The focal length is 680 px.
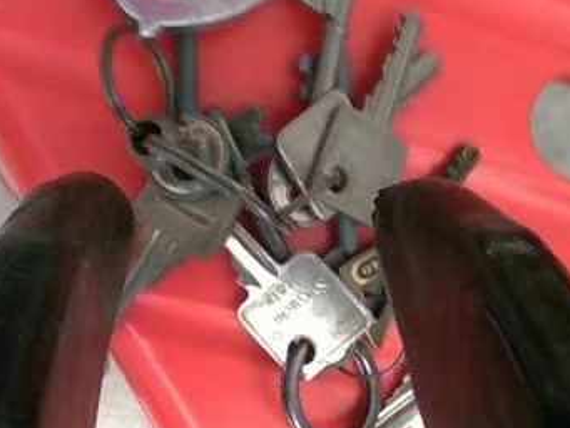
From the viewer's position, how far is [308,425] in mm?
132

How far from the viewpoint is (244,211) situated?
13.5cm

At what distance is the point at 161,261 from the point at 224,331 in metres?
0.022

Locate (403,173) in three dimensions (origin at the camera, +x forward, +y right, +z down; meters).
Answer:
(0.151, 0.026, -0.009)

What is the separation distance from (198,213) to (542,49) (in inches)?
3.56

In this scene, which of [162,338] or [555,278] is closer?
[555,278]

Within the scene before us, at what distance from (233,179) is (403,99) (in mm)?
43

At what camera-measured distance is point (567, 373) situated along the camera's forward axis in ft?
0.199

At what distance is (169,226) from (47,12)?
5.2 cm

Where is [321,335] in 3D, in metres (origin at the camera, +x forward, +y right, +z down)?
(0.137, 0.007, 0.024)

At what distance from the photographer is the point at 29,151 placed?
13.3 centimetres

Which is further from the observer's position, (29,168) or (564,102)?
(564,102)

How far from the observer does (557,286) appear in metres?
0.068

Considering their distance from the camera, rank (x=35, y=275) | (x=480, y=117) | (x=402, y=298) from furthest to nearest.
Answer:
1. (x=480, y=117)
2. (x=402, y=298)
3. (x=35, y=275)

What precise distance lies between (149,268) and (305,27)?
0.210 ft

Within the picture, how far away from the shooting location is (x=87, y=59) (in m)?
0.137

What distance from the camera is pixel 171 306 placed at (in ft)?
0.448

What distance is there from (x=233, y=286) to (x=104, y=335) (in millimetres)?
59

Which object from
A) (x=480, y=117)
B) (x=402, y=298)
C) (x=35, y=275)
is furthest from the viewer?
(x=480, y=117)

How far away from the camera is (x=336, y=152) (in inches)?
5.41

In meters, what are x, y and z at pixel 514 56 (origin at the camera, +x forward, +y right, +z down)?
(0.158, 0.052, -0.036)

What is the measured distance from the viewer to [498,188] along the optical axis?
0.514ft

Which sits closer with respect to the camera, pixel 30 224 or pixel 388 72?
pixel 30 224
